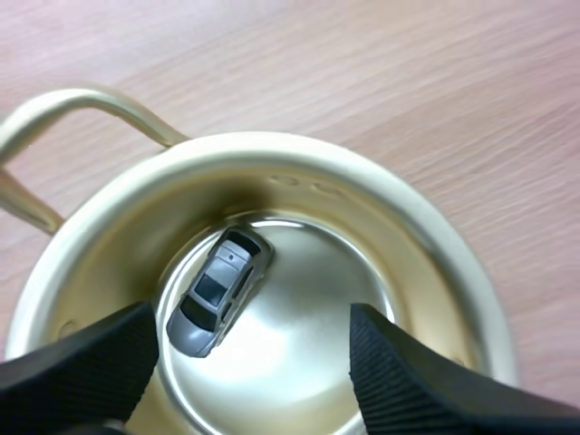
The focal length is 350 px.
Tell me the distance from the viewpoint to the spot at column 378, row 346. 8.9 cm
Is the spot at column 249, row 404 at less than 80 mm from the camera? Nope
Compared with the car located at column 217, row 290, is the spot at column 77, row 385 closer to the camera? Yep
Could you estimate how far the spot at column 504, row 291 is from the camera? 17.7 cm
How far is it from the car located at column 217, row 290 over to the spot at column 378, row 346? 9.9 cm
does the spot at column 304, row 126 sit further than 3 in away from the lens Yep
